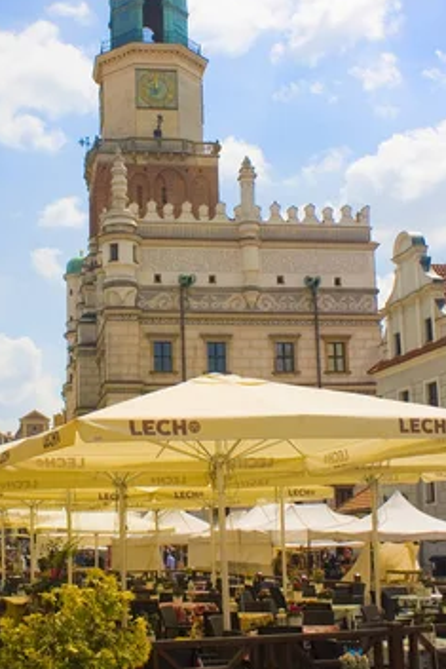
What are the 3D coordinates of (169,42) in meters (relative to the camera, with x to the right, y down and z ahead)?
(-3.13, -17.17, 66.55)

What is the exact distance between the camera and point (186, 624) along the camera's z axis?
16.5 meters

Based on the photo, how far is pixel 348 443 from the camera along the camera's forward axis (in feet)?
39.5

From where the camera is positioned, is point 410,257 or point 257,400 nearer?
point 257,400

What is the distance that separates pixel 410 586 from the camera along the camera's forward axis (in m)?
21.4

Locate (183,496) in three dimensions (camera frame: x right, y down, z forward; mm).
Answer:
(-697, 2824, 20114)

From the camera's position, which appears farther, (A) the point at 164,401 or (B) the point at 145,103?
(B) the point at 145,103

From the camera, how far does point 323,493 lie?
21274 mm

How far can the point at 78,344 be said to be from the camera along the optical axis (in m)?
61.9

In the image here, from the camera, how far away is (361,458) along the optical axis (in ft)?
40.4

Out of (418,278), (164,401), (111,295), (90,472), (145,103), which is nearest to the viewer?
(164,401)

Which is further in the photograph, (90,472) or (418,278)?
(418,278)

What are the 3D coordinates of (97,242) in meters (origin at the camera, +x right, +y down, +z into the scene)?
(-6.72, -4.93, 60.99)

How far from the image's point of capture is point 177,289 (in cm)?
5481

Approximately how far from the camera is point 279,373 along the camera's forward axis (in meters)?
55.1

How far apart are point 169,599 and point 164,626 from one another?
6.93 m

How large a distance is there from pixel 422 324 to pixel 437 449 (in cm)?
2494

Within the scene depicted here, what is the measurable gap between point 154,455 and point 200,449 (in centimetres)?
163

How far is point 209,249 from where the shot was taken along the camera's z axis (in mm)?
55823

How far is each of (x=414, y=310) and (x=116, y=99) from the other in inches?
1336

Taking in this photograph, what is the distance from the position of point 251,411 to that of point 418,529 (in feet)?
44.8

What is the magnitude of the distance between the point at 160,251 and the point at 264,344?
6.78m

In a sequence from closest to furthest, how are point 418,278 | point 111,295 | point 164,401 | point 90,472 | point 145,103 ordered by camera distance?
point 164,401
point 90,472
point 418,278
point 111,295
point 145,103
